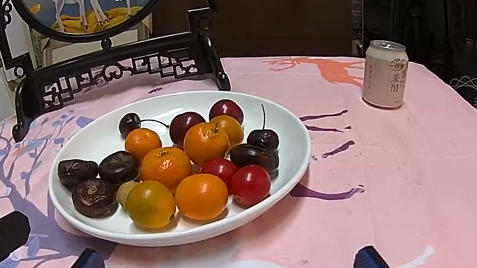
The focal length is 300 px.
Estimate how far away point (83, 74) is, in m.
0.479
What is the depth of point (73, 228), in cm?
24.1
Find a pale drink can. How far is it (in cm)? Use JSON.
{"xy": [387, 57], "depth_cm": 34.7}
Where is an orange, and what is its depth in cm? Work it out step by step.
Position in the image: (201, 195)
Opposite edges: (175, 197), (228, 197)
Span in the image = 228 - 175 = 53 px
True span ~ 3.9 cm
Distance from the camera = focal length * true span / span in the image = 300 * 3.9 / 53 = 22.1 cm
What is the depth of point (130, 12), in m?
0.445
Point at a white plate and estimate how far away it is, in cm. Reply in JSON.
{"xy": [99, 138], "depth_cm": 33.3}
